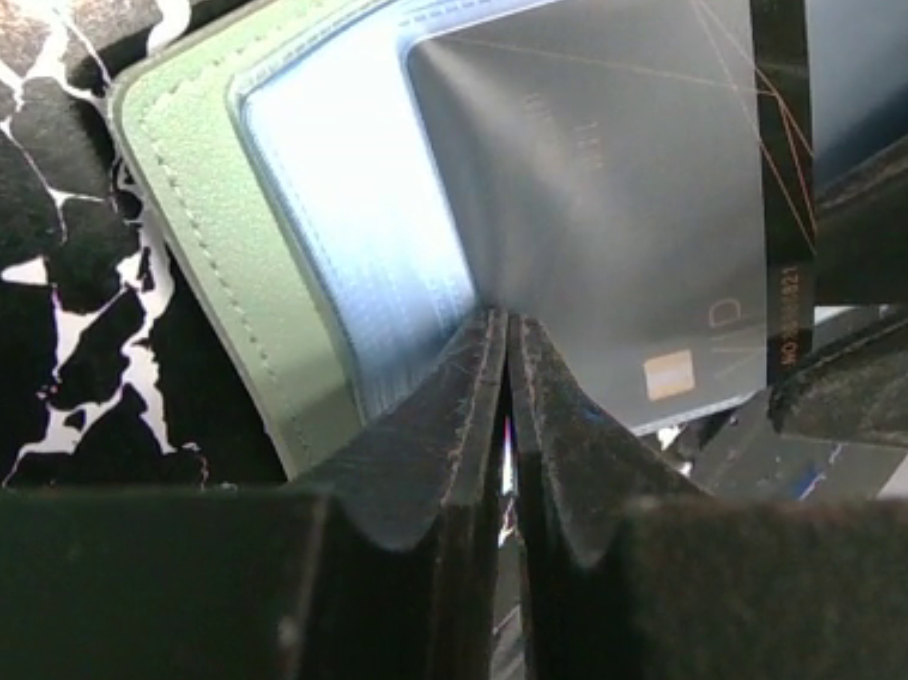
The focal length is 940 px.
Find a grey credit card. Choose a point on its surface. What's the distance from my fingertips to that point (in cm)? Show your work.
Where the fingertips would meet: pixel (502, 335), depth ~ 14.9 cm
Grey credit card: pixel (604, 190), depth ~ 14.0 cm
Ahead = object depth - fingertip depth = 14.0 - 14.9 = -0.9 cm
Right of the fingertips ~ 1.5 cm
Down from the fingertips ~ -2.3 cm
Total distance = sqrt(ahead**2 + right**2 + down**2) = sqrt((-0.9)**2 + 1.5**2 + (-2.3)**2) = 2.9 cm
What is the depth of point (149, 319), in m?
0.11
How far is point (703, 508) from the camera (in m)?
0.03
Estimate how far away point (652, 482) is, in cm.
8.1
